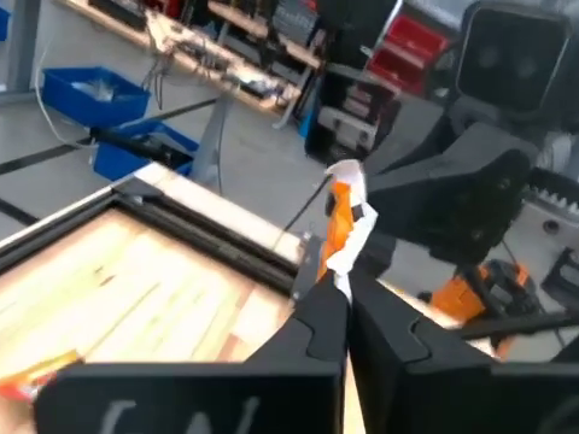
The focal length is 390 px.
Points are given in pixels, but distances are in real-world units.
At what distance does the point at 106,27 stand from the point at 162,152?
674 mm

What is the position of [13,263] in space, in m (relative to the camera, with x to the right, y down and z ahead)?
(-0.305, 0.052, 0.446)

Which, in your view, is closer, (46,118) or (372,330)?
(372,330)

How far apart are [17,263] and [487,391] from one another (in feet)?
1.730

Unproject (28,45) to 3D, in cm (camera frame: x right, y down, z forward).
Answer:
(-150.3, -99.2, 232.6)

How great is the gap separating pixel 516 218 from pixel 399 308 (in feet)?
0.378

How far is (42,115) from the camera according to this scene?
7.875 ft

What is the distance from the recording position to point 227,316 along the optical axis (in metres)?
0.524

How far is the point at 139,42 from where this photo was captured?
1761 mm

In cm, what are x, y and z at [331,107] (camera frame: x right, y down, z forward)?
(2.5, -6.5, 23.1)

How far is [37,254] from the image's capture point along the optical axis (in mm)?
477

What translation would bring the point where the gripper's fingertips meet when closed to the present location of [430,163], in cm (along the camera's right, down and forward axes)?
(3.9, -4.1, 4.2)

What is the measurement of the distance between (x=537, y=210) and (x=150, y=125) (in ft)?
8.283

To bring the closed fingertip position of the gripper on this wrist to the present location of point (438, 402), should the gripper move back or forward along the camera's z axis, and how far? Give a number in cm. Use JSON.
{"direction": "back", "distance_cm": 6.4}

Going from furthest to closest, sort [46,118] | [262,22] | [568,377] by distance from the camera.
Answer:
[262,22], [46,118], [568,377]

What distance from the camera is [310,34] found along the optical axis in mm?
4147

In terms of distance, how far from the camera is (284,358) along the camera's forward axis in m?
0.060

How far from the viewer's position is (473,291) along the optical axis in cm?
196.4

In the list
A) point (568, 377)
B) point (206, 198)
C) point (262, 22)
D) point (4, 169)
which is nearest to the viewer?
point (568, 377)

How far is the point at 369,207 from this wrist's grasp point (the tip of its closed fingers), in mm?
30

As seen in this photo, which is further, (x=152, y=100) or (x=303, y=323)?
(x=152, y=100)

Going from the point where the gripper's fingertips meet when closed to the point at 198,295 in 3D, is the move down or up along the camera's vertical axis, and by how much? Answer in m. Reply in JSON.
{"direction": "down", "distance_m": 0.087}

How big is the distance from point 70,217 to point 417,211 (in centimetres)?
51.6

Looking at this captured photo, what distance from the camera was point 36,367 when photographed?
14.43 inches

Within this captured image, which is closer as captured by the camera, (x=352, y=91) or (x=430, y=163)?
(x=430, y=163)

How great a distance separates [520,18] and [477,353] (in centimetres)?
15.9

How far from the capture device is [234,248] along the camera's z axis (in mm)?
631
